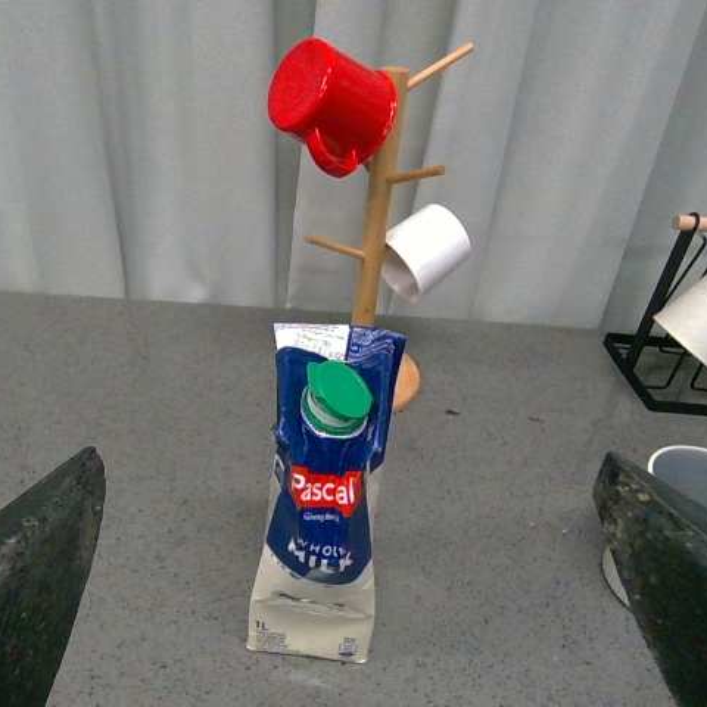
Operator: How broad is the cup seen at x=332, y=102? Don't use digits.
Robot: four inches
